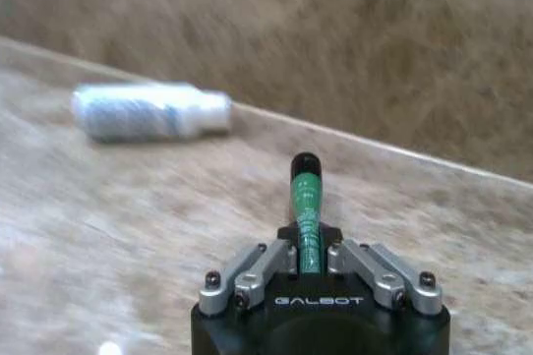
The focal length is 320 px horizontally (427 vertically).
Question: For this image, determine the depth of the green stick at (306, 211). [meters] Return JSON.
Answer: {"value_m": 0.208}

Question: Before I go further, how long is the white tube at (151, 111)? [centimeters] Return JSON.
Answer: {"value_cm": 14.5}

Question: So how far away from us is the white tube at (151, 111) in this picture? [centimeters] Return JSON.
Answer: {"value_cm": 29.2}

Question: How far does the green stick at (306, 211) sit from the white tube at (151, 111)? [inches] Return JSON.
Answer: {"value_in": 6.7}

